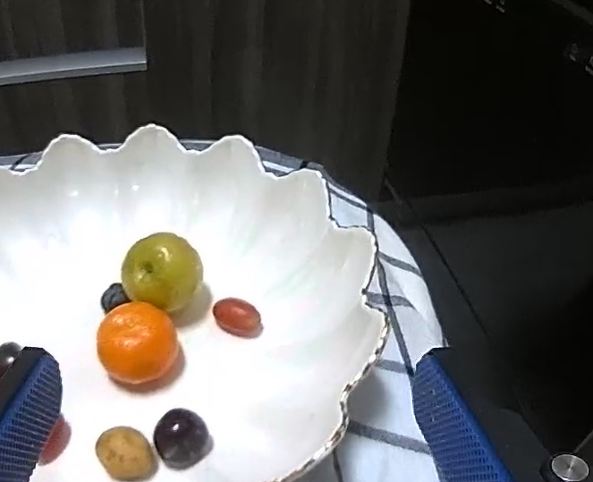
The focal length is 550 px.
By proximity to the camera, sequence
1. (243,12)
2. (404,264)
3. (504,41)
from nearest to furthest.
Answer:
(404,264)
(504,41)
(243,12)

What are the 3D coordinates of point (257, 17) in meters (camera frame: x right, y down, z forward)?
(-0.054, -0.333, 0.773)

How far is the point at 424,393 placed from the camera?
112mm

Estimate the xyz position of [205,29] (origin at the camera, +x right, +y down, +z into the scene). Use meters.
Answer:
(-0.132, -0.313, 0.766)

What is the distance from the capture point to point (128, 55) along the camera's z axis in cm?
76.2

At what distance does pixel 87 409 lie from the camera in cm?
27.1

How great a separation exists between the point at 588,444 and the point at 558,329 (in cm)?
13.3

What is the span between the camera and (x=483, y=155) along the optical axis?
0.663 meters

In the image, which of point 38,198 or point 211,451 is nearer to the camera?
point 211,451

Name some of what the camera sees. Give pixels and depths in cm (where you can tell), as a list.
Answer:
- blueberry [114, 298]
- dark plum [182, 436]: 24.5 cm

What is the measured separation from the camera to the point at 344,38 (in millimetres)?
830

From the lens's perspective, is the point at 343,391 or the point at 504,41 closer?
the point at 343,391

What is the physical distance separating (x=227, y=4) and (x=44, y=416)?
0.755 meters

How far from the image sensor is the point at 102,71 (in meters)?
0.763

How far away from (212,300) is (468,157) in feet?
1.582

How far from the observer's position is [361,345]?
253 mm

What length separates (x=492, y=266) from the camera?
2.233 feet

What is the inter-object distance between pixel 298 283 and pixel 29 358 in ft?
0.739
